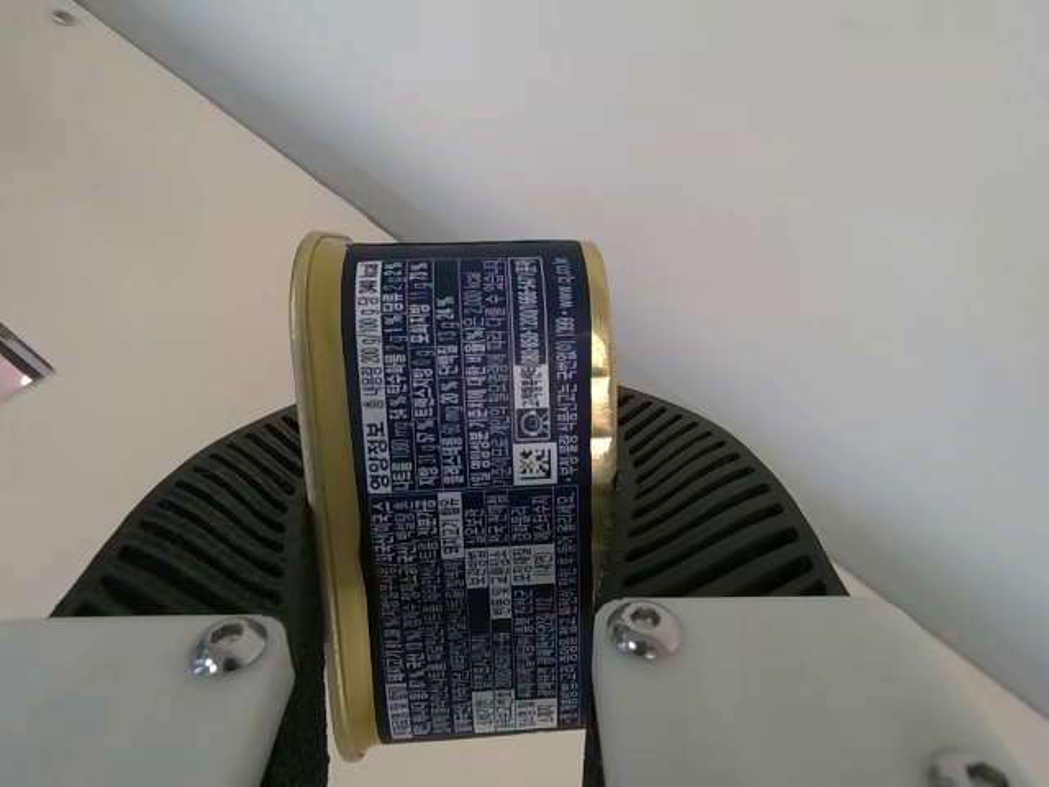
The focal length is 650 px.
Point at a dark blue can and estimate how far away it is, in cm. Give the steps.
Position in the image: (467, 494)
Edge pixels: (442, 245), (488, 733)
Span in pixels = sqrt((488 - 442)^2 + (733 - 245)^2) = 490 px
Real span ≈ 7.4 cm
Distance = focal length * real span / span in pixels = 650 * 7.4 / 490 = 9.8 cm
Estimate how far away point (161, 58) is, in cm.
50.6
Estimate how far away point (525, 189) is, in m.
0.40
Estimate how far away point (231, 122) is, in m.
0.44
